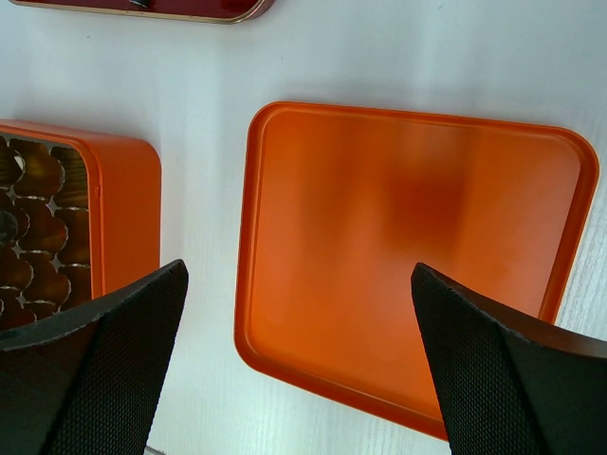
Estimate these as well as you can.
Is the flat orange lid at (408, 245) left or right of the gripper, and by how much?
6.3 cm right, roughly.

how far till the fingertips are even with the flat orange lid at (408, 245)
4.8 cm or so.

